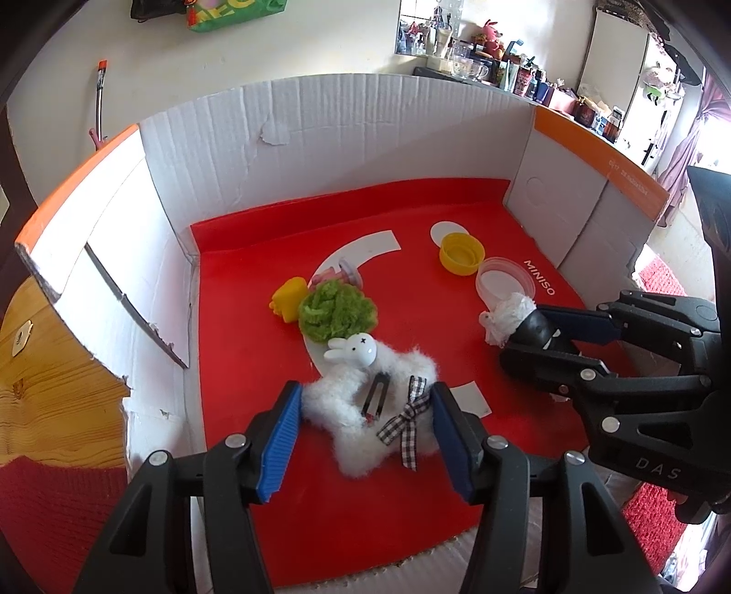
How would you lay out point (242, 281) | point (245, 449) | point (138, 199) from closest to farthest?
point (245, 449)
point (138, 199)
point (242, 281)

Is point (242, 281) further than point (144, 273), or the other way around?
point (242, 281)

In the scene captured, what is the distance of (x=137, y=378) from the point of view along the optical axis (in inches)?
3.24

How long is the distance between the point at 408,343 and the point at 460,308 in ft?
0.136

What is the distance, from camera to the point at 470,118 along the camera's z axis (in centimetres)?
15.4

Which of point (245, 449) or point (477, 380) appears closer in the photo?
point (245, 449)

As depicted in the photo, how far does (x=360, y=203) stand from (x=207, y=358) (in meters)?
0.141

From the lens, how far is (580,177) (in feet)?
0.457

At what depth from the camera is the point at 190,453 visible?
10.3cm

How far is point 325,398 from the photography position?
109 mm

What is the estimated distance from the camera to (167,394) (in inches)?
4.08

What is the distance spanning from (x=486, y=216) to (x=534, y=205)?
0.151ft

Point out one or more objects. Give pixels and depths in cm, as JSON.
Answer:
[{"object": "checked bow", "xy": [407, 421], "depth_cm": 10.4}, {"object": "green pompom", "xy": [338, 311], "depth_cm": 12.6}, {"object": "yellow toy", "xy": [288, 302], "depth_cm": 13.6}, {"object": "red mat", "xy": [411, 320], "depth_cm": 15.3}, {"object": "white fluffy hair clip", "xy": [366, 411], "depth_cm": 10.9}, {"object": "white cardboard box", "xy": [347, 137], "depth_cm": 14.9}]

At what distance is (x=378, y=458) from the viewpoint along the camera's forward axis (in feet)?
0.327

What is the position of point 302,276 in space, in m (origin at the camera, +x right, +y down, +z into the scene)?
(-0.039, -0.024, 0.165)

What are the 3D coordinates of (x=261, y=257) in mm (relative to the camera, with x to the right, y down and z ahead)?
(-69, -38, 172)

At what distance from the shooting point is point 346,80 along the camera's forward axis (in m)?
0.119

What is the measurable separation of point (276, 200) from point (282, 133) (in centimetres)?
4.6
